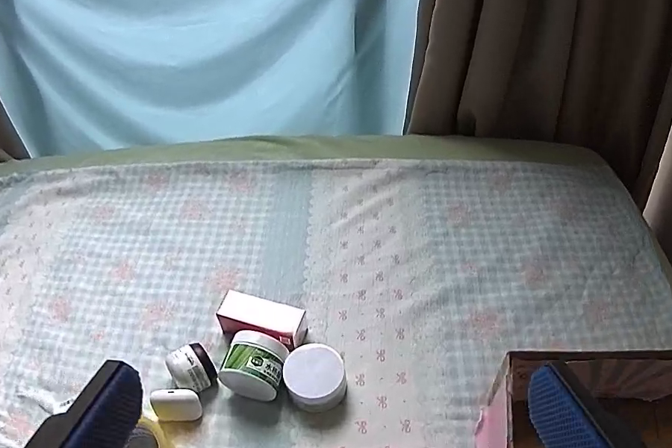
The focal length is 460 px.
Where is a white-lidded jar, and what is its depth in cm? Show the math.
Position in the image: (316, 375)
Edge pixels: (283, 383), (346, 372)
Span in the image = √((346 − 283)² + (383 − 372)²) = 64 px
Physical span ≈ 7.0 cm
Depth = focal length × physical span ÷ span in the image = 460 × 7.0 ÷ 64 = 50.3 cm
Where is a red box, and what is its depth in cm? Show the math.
Position in the image: (262, 313)
Edge pixels: (217, 309), (306, 333)
Span in the image = √((306 − 217)² + (333 − 309)²) = 92 px
Physical span ≈ 11.4 cm
Depth = focal length × physical span ÷ span in the image = 460 × 11.4 ÷ 92 = 57.0 cm
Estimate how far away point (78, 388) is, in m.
0.510
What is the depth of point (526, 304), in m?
0.574
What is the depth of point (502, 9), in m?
0.699
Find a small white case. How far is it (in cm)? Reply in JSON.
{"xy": [176, 405], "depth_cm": 47.2}
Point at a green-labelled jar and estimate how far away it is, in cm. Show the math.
Position in the image: (251, 364)
Edge pixels: (224, 358), (281, 372)
Span in the image = √((281 − 224)² + (372 − 358)²) = 59 px
Physical span ≈ 6.5 cm
Depth = focal length × physical span ÷ span in the image = 460 × 6.5 ÷ 59 = 50.7 cm
